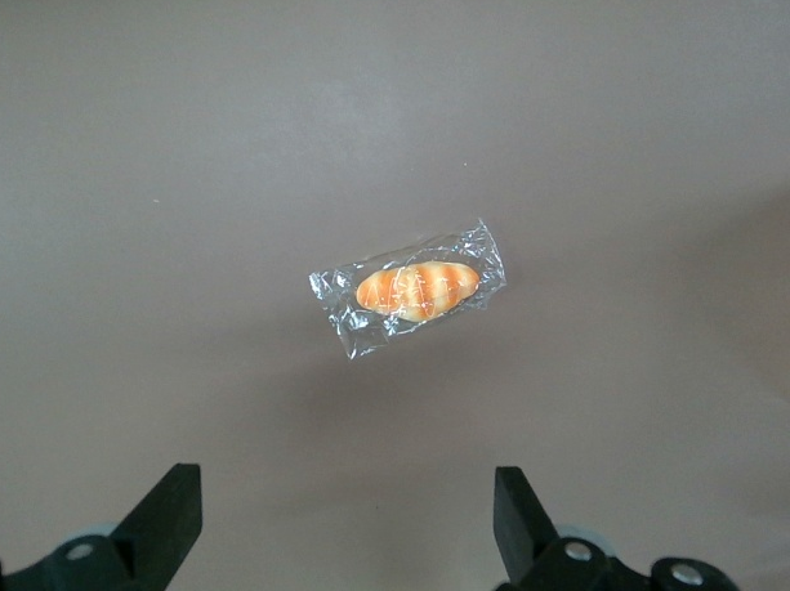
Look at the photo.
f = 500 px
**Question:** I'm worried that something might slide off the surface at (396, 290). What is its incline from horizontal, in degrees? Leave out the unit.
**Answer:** 18

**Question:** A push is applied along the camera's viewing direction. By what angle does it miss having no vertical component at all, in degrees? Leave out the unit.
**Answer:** 76

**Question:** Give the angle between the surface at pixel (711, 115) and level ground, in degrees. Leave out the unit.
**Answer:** 0

